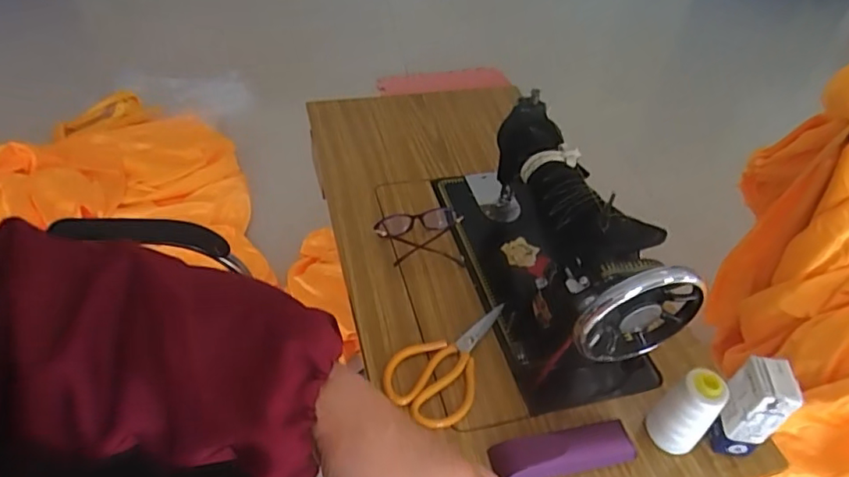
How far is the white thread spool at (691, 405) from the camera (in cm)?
59.0
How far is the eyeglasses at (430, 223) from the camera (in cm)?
78.5
